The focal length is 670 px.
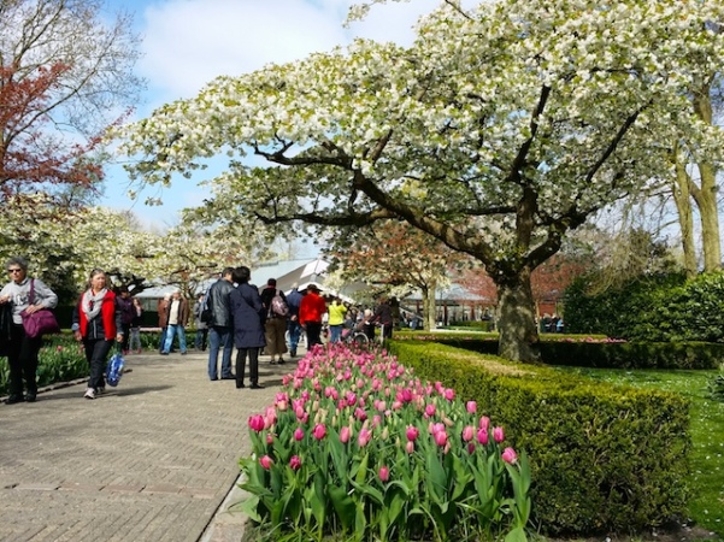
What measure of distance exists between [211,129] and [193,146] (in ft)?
1.31

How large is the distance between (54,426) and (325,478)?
4.65 m

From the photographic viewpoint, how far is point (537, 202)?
14.3 meters

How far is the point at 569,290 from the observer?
104 feet

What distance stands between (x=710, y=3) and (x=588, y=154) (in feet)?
13.5

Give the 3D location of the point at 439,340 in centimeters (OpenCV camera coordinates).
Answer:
(209, 188, 1820)

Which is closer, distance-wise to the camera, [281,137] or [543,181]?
[281,137]

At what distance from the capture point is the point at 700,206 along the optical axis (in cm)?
2208

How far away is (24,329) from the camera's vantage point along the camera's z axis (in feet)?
28.6

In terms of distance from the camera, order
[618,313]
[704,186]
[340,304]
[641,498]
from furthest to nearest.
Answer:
[618,313] → [704,186] → [340,304] → [641,498]

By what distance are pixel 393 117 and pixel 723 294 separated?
15735mm

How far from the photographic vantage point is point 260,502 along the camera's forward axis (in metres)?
3.83

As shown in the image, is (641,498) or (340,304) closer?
(641,498)

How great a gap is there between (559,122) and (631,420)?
31.2ft

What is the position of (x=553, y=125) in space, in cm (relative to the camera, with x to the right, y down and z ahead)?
(356, -270, 1248)

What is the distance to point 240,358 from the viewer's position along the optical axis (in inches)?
428

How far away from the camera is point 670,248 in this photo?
28.7 metres

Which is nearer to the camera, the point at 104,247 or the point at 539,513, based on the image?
the point at 539,513

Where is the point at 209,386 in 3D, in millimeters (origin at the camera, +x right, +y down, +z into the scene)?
(-2560, 1925, 11242)

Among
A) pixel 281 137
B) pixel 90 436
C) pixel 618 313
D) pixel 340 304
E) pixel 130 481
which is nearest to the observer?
pixel 130 481

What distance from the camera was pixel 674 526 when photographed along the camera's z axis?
4.20m

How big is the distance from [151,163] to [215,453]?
5.77m

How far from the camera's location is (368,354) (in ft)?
29.1
